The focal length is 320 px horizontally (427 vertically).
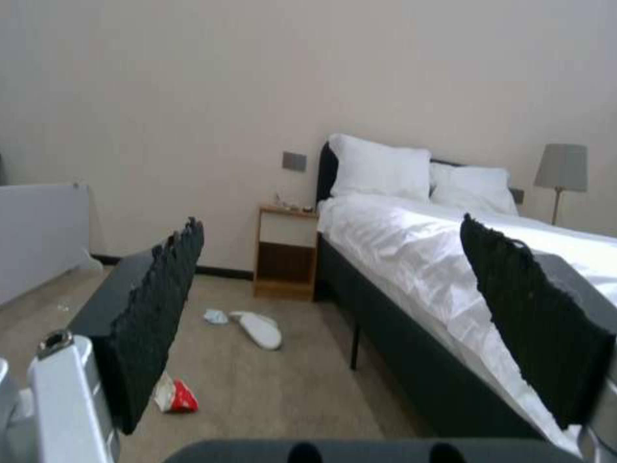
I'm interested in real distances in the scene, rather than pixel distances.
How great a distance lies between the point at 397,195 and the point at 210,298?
1.284 metres

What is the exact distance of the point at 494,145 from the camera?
8.291ft

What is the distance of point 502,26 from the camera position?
92.61 inches

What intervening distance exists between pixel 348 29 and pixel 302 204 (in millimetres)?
971

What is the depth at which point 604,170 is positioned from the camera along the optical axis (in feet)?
8.989

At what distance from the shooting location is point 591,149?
2.672m

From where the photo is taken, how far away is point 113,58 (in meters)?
1.990

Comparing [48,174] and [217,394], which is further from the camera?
[48,174]

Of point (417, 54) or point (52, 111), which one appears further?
point (417, 54)

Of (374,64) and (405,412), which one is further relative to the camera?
(374,64)

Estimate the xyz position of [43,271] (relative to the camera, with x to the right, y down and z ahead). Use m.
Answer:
(-1.380, 0.158, 1.635)

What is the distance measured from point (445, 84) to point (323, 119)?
96.2cm

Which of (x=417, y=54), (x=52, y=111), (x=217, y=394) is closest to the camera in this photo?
(x=217, y=394)

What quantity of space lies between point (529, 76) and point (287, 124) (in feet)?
6.278

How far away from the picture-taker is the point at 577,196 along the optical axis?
2.735 m

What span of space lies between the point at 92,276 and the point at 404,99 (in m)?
2.266

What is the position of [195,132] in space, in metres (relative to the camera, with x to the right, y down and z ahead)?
(-0.762, -0.502, 2.138)

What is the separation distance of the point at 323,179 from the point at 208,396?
142.9 centimetres

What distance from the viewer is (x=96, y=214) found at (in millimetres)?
2077

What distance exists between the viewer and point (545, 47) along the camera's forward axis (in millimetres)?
2434

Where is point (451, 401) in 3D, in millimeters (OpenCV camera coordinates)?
(335, 299, 738)

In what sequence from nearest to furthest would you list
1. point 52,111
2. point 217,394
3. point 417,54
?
1. point 217,394
2. point 52,111
3. point 417,54

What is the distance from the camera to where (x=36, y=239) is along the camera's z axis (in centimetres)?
156.1
